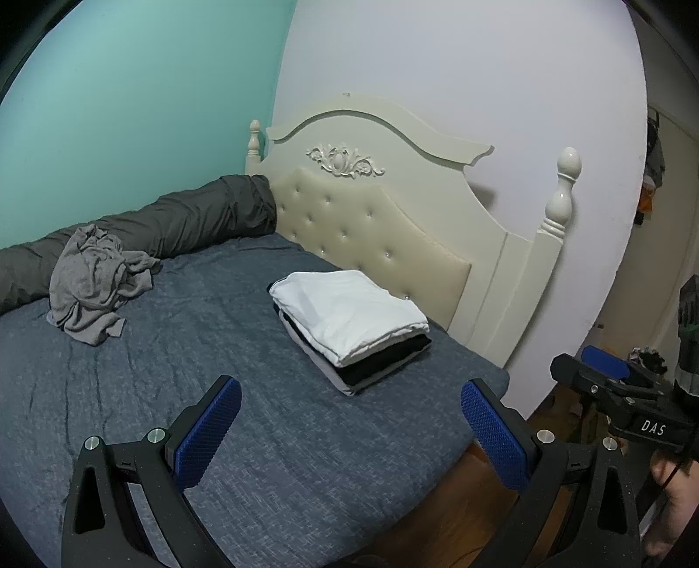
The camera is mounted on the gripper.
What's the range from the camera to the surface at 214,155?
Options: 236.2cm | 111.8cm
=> 111.8cm
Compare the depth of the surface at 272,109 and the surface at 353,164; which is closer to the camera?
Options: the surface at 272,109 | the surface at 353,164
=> the surface at 353,164
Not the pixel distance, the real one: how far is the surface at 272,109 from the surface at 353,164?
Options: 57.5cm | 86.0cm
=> 86.0cm
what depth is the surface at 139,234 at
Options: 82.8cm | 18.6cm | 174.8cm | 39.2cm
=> 82.8cm
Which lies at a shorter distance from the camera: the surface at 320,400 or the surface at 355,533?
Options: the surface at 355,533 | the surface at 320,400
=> the surface at 355,533
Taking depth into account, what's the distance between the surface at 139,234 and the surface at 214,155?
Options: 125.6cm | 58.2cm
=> 58.2cm
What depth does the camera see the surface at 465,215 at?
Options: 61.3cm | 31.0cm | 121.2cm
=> 61.3cm
